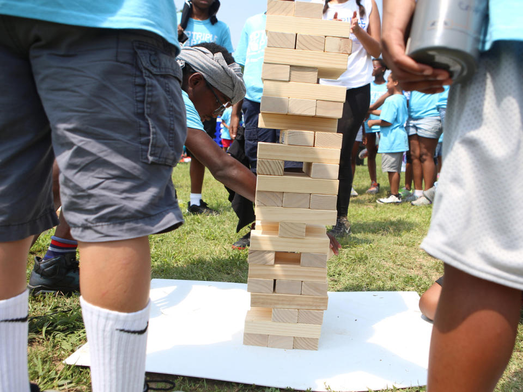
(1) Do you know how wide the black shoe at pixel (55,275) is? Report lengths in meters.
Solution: 0.10 metres
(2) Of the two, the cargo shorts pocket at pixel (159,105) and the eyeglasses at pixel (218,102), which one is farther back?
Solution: the eyeglasses
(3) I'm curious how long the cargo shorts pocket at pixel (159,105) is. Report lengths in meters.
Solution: 0.21 metres
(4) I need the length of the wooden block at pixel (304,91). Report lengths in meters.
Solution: 0.20 metres
